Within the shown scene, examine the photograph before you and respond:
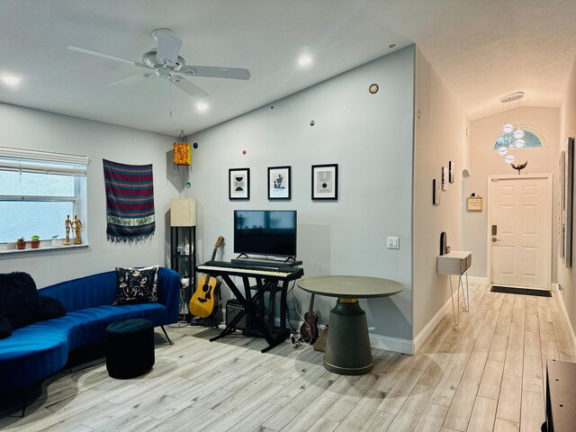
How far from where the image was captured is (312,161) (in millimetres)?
4211

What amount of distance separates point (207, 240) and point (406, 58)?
316 centimetres

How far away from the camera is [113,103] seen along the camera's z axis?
3.85 m

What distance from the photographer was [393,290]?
3.20 m

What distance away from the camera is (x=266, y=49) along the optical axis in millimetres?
3150

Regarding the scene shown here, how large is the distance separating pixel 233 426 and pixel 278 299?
6.87 ft

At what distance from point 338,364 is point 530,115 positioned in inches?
229

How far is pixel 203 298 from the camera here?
4.50 metres

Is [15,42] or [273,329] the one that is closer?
[15,42]

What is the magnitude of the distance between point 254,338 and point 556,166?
575 centimetres

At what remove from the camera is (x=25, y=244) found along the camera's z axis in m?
3.70

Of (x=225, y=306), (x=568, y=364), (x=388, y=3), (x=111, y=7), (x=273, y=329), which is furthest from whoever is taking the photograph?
(x=225, y=306)

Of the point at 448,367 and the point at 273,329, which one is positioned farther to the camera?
the point at 273,329

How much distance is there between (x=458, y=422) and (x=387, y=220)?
1828mm

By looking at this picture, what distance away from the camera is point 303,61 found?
353 centimetres

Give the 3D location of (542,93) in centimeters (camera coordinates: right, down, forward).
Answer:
(366, -177, 553)

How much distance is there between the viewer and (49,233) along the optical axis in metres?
4.00

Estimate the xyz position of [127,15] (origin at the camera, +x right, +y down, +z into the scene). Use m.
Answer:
(-1.01, -1.26, 2.43)

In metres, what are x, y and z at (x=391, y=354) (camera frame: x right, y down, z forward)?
(0.97, 1.31, 3.64)

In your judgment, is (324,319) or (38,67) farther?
(324,319)

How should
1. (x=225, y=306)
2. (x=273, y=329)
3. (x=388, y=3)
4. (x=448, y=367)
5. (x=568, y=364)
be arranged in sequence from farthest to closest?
(x=225, y=306) → (x=273, y=329) → (x=448, y=367) → (x=388, y=3) → (x=568, y=364)

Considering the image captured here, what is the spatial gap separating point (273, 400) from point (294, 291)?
5.41ft

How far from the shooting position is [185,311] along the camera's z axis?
508 cm
